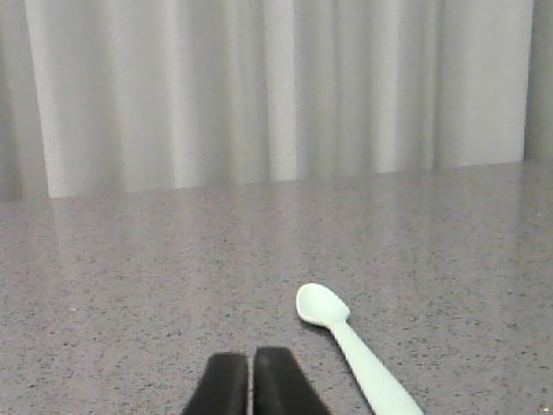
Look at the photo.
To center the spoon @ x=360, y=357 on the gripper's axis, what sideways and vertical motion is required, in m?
right: 0.066 m, down: 0.135 m
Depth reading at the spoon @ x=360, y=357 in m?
0.375 m
